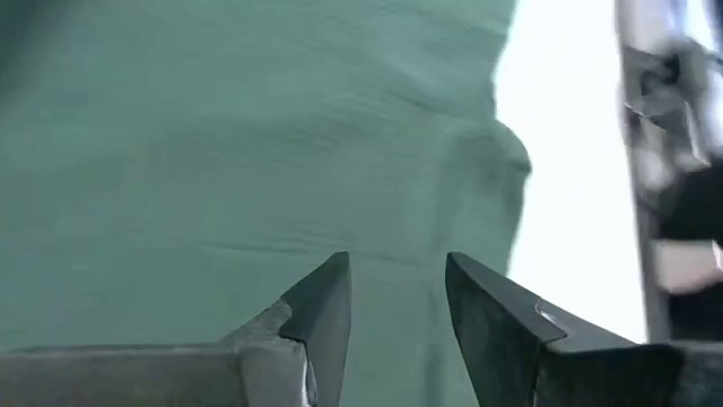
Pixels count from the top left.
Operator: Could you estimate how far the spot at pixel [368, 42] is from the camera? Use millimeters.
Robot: 263
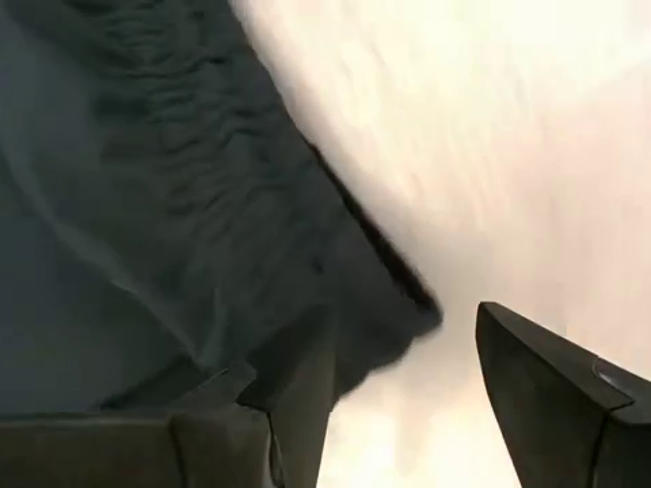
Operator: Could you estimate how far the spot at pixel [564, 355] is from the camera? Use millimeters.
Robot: 72
